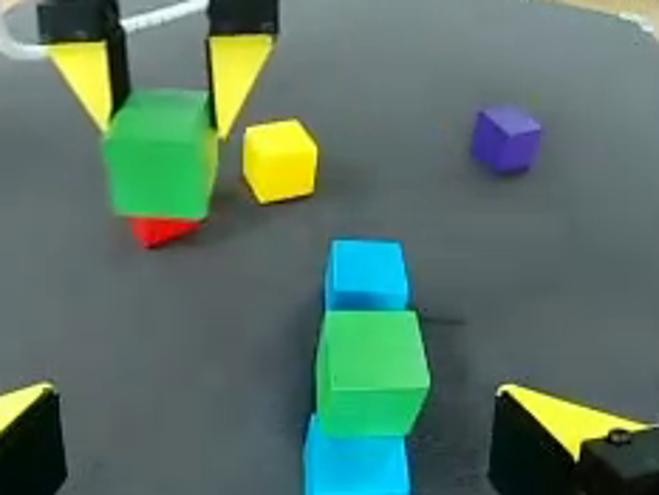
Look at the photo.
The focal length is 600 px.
width of the yellow cube located at (275, 151)?

around 3.8 centimeters

Which of the two, the yellow cube located at (275, 151) or the blue cube located at (366, 275), is further from the camera?

the yellow cube

Tell me the distance between the camera and the green cube located at (371, 349).

around 17.4 centimeters

I want to know how far the blue cube located at (366, 275) is from the green cube located at (371, 349).

around 6.7 centimeters

